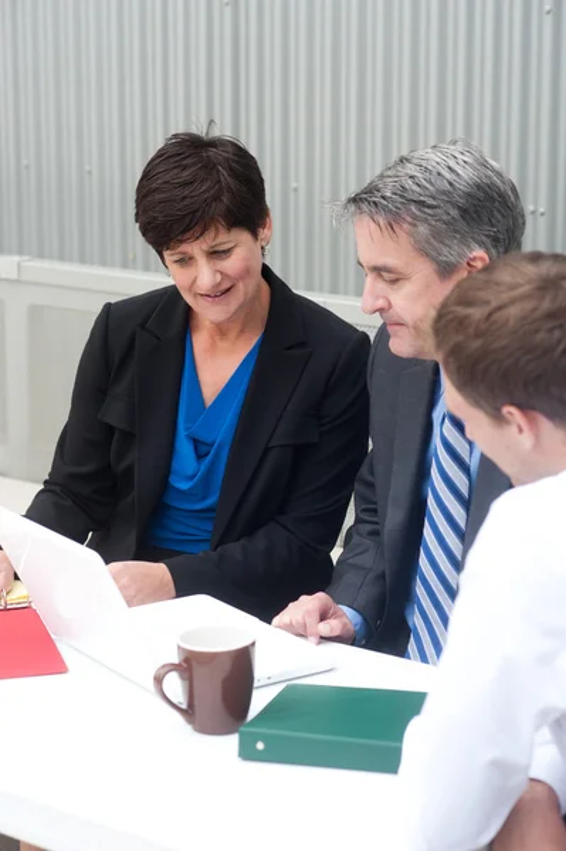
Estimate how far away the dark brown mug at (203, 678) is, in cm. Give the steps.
Edges: (205, 627), (205, 735)
True size ≈ 11.1 cm
Size in the image = 735 - 627 = 108 px
Focal length ≈ 2100 px
Distance from the camera = focal length × true size / size in the image = 2100 × 11.1 / 108 = 215.8 cm
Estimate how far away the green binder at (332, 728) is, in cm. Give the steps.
Edges: (242, 726), (403, 740)
True size ≈ 16.3 cm
Size in the image = √((403 - 242)² + (740 - 726)²) = 162 px
Distance from the camera = focal length × true size / size in the image = 2100 × 16.3 / 162 = 211.3 cm
